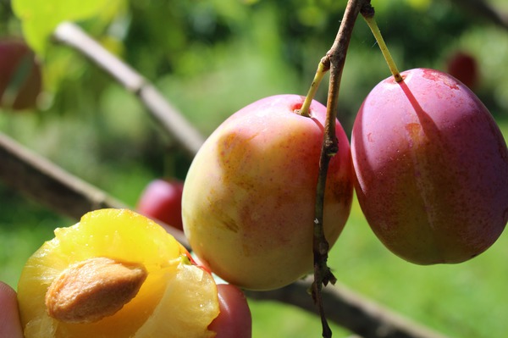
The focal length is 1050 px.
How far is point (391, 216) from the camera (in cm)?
23.6
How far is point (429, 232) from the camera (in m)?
0.23
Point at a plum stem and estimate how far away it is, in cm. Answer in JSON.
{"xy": [380, 41], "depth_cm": 23.9}
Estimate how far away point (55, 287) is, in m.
0.24
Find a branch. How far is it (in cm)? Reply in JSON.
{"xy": [132, 85], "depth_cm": 41.6}
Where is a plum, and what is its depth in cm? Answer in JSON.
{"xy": [265, 193], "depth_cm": 23.9}
